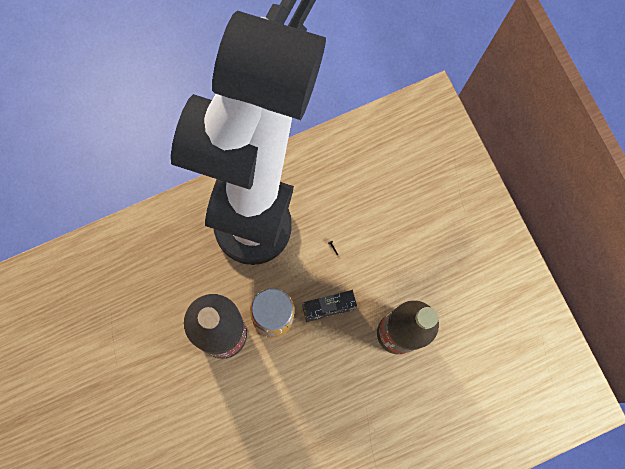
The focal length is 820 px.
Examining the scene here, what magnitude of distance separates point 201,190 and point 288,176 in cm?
16.5

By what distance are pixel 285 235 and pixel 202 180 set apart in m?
0.194

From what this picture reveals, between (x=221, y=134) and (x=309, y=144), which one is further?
(x=309, y=144)

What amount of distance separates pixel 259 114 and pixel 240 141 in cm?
6.4

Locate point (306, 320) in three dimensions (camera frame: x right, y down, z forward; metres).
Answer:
(-0.011, 0.152, 1.445)

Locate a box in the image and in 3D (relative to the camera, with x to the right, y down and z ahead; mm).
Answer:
[329,306], at (29, 124, 1405)

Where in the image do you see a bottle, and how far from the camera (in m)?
(215, 326), 1.171 m

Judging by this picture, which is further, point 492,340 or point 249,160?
point 492,340

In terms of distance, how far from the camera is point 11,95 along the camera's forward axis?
2.345 meters

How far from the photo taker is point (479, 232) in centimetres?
152.1

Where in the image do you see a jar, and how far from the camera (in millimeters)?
(272, 312), 1337 millimeters

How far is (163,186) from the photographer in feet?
7.579

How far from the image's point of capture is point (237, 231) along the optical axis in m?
1.310

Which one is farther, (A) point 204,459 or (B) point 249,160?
(A) point 204,459

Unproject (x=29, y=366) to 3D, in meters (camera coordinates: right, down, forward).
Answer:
(-0.506, 0.236, 1.439)

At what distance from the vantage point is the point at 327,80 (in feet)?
7.849

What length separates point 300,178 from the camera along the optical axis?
5.011 ft

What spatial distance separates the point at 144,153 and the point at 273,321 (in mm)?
1141

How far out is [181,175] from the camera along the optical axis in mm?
2319

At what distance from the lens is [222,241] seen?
4.798ft
